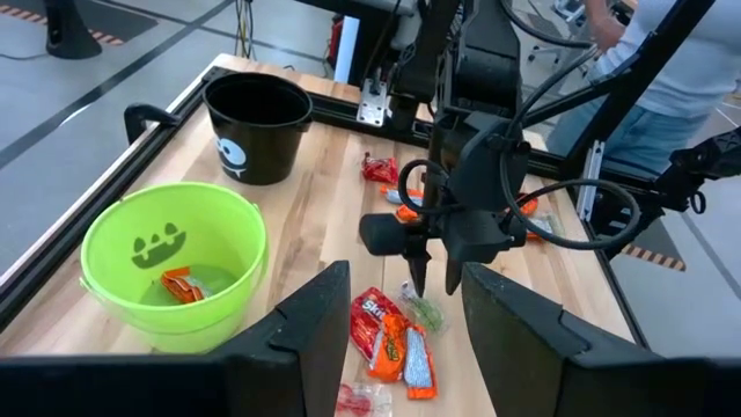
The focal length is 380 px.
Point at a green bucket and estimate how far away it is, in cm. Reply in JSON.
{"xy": [181, 225], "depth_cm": 40.4}
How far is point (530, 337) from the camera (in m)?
0.068
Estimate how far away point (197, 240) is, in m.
0.424
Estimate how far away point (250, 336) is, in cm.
6.4
